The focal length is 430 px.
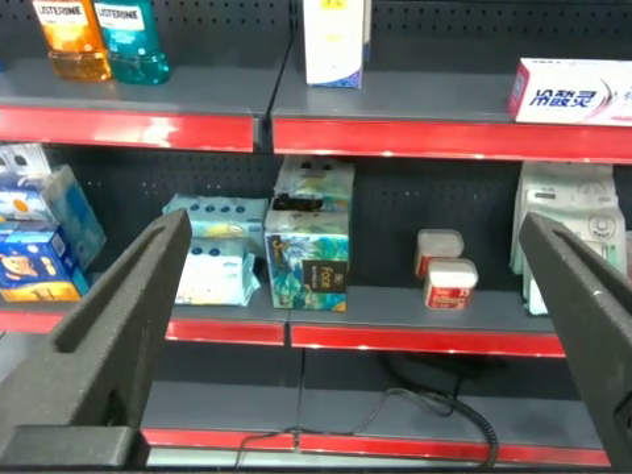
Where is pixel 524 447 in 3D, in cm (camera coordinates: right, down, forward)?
(48.1, 48.3, 96.2)

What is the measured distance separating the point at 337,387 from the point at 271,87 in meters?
0.75

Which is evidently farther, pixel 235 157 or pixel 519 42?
pixel 235 157

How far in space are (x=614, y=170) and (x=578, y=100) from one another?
49.4 centimetres

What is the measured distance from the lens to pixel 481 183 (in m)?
0.88

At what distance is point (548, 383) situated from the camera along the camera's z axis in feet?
3.48

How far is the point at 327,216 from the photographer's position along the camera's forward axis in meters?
0.68

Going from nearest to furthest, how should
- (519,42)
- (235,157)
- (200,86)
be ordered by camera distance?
(200,86) → (519,42) → (235,157)

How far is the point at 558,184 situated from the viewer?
2.716 ft

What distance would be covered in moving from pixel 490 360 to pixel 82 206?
3.320 feet

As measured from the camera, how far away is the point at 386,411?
3.303 ft

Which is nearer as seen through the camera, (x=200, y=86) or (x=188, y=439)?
(x=200, y=86)

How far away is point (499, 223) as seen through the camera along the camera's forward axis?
36.75 inches

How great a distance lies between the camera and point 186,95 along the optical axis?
529 millimetres

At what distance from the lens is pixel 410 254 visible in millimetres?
900

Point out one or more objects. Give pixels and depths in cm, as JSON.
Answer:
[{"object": "dark patterned carton", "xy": [310, 250], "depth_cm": 67.6}]

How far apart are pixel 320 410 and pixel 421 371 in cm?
27.5

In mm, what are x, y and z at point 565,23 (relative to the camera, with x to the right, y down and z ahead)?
(401, -343, 678)
